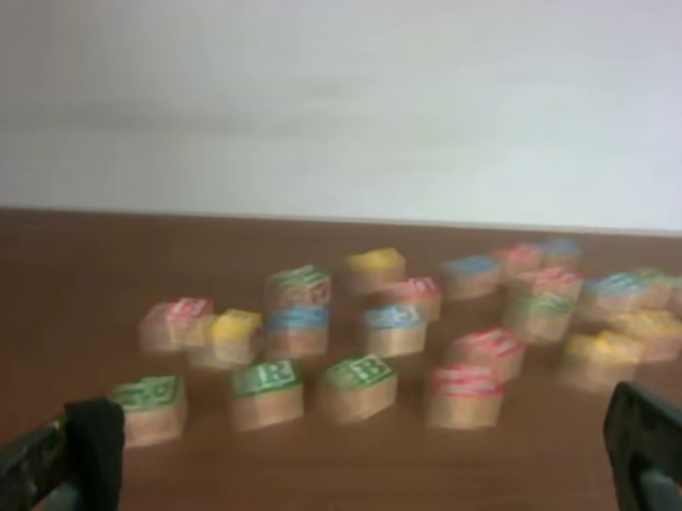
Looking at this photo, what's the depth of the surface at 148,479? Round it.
I'd estimate 0.28 metres.
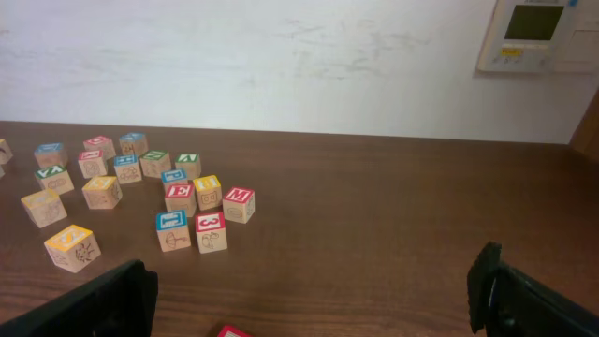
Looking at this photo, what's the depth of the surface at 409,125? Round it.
I'd estimate 0.63 metres.
